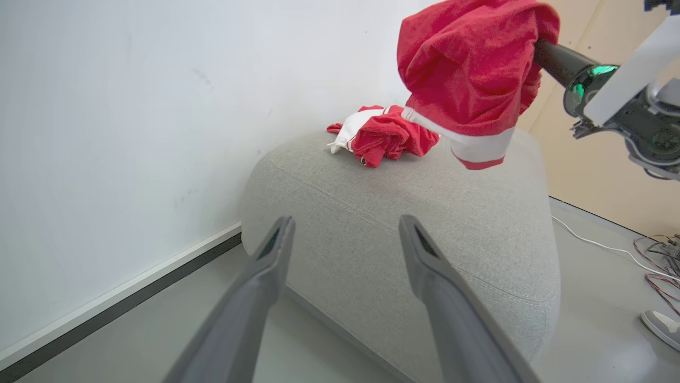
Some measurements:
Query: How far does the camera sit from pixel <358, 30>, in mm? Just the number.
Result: 730
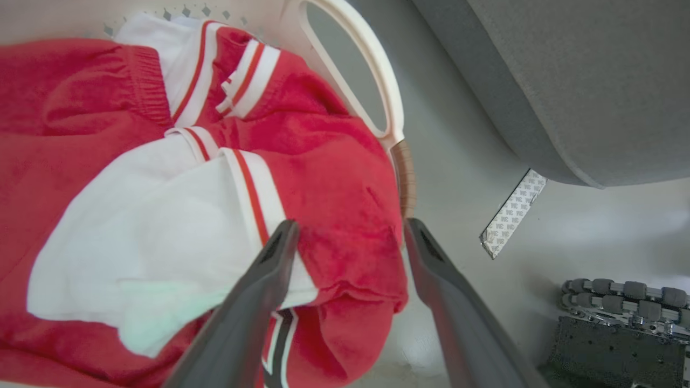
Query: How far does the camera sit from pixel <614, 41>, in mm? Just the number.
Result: 200
